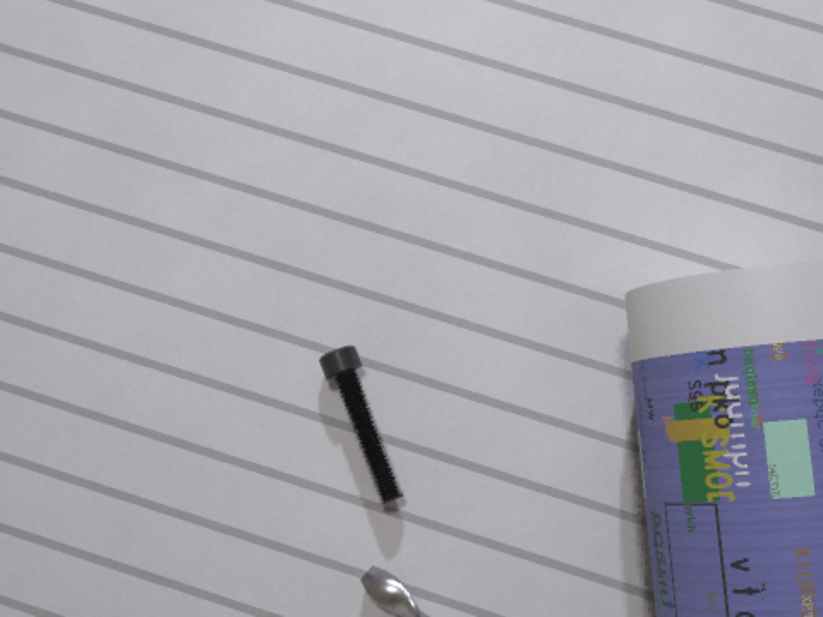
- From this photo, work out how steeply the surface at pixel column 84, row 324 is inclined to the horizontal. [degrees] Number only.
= 0
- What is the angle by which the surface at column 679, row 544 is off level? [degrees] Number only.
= 58
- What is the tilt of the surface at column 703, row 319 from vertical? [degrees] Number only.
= 56
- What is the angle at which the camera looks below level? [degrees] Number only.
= 81
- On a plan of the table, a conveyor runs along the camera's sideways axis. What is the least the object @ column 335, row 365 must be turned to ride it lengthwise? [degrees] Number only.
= 69
